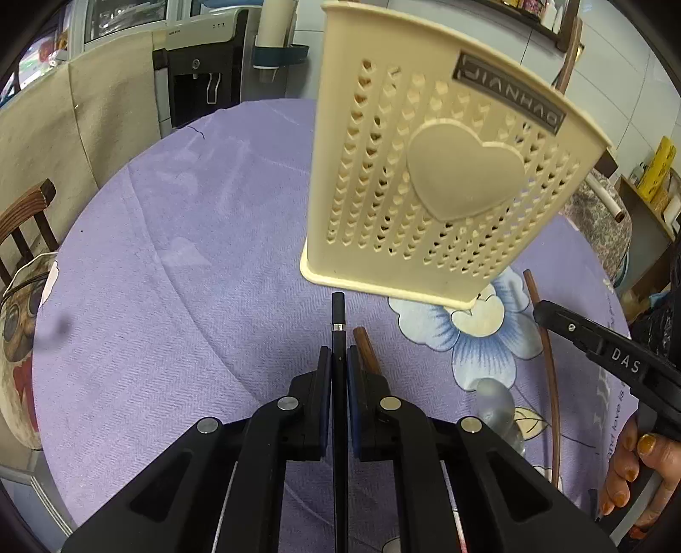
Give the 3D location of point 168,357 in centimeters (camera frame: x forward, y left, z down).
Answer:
(12.1, 9.7, 4.0)

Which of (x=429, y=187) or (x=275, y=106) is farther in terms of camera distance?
(x=275, y=106)

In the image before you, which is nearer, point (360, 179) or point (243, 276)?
point (360, 179)

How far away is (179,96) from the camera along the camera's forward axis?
0.561 meters

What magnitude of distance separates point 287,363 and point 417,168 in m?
0.115

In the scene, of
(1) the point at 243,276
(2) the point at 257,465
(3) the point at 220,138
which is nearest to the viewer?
(2) the point at 257,465

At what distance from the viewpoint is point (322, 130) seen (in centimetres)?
9.0

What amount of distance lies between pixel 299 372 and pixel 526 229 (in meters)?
0.147

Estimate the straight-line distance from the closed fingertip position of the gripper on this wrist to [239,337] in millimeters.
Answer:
57

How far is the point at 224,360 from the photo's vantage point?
12.8 cm

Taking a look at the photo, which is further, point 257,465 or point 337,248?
point 337,248

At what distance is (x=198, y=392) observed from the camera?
0.376ft

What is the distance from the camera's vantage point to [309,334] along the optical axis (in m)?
0.147

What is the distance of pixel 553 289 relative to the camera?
210 millimetres

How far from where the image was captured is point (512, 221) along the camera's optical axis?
111 mm

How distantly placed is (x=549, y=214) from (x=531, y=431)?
14.4 cm

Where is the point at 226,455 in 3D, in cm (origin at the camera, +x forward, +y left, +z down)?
(6.1, 3.4, 5.1)

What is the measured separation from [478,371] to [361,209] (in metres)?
0.127

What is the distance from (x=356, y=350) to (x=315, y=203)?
0.072 meters

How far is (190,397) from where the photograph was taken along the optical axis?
0.368 ft

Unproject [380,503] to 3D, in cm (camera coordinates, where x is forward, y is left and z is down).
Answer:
(9.6, -2.0, 10.9)

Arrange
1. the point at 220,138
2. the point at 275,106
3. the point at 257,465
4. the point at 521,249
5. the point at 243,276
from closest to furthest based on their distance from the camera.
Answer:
the point at 257,465, the point at 521,249, the point at 243,276, the point at 220,138, the point at 275,106

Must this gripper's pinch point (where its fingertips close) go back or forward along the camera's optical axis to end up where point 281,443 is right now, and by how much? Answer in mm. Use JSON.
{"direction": "back", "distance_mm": 66}

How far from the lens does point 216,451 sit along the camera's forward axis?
0.056 metres

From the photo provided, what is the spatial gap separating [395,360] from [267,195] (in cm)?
16.9

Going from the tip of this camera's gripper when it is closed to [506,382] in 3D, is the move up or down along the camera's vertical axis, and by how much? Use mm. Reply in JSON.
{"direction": "down", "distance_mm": 32}

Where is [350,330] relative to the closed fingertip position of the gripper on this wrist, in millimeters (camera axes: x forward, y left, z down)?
(24, -7, -9)
